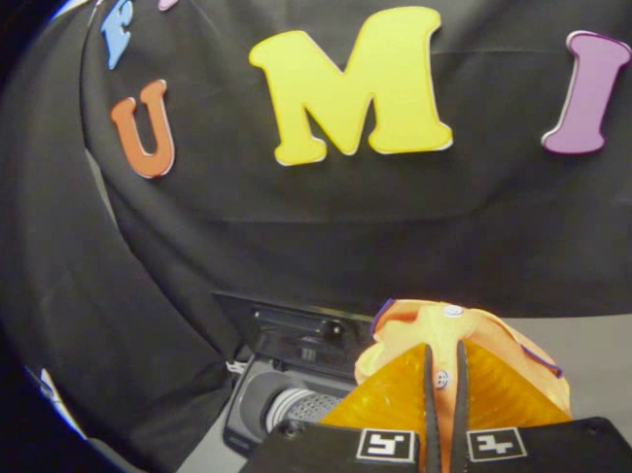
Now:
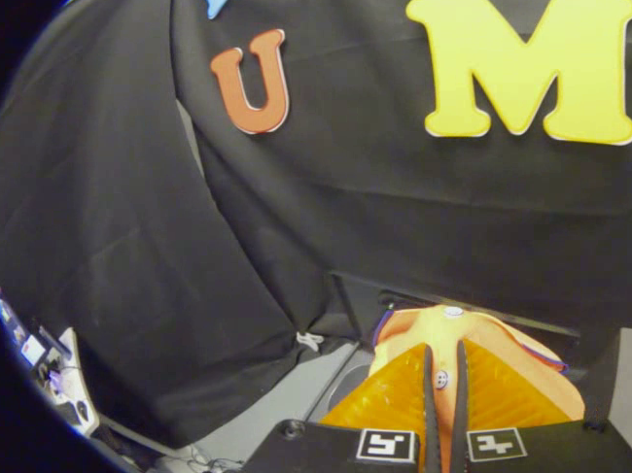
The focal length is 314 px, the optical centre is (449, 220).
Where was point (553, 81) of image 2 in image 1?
[370, 102]
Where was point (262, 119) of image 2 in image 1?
[155, 164]
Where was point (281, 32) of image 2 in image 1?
[163, 82]
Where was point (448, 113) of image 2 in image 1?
[291, 144]
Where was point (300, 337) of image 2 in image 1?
[230, 366]
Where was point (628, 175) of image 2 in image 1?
[465, 175]
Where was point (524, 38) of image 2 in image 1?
[341, 68]
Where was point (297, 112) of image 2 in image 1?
[181, 154]
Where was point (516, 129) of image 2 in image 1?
[348, 150]
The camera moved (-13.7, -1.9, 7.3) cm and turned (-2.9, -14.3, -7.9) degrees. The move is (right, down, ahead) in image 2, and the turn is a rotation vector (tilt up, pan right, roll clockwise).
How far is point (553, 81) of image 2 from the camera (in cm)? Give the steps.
Match in image 1: (370, 102)
Lens distortion: too large to triangulate
Depth by eye ≈ 41.5 cm
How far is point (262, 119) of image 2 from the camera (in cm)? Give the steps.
Match in image 1: (155, 164)
Lens distortion: too large to triangulate
Depth by eye ≈ 63.3 cm
